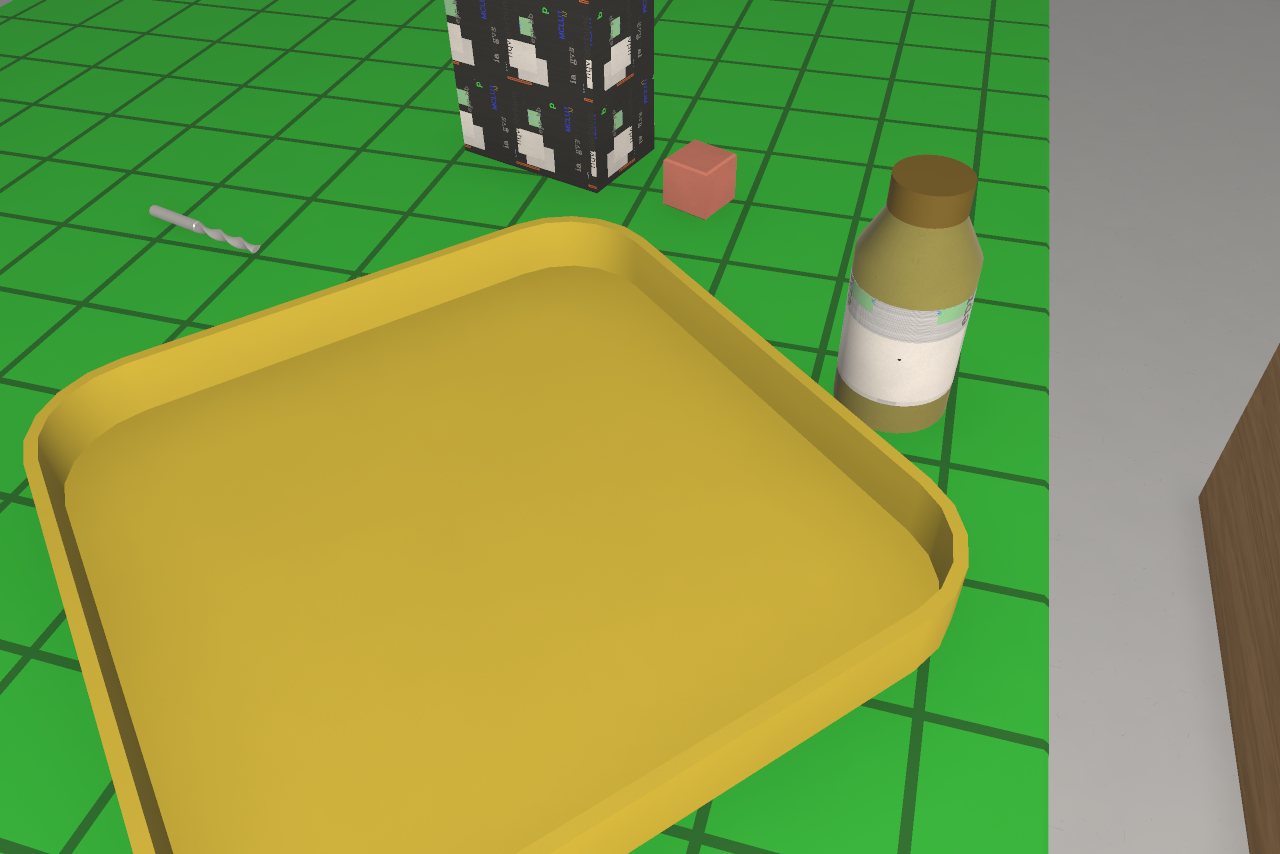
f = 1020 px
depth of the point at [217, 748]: 31.7 centimeters
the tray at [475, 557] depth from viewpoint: 37.2 centimeters
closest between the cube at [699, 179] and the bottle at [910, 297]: the bottle
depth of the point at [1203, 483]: 125.8 centimeters
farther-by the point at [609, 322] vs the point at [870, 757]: 15.8 centimeters
